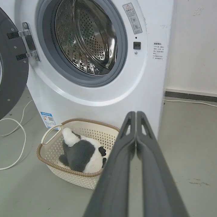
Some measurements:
[request] I'd like to know which is nearer the camera: the white washing machine at (109, 96) or point (36, 121).
[reply] The white washing machine at (109, 96)
[request] I'd like to know which is nearer the camera: the cream woven basket at (48, 153) or point (108, 38).
[reply] The cream woven basket at (48, 153)
[request] I'd like to know which is nearer the camera: point (23, 104) or point (8, 106).
[reply] Point (8, 106)
[request] I'd like to know which is nearer the camera: point (30, 109) or point (82, 82).
[reply] Point (82, 82)
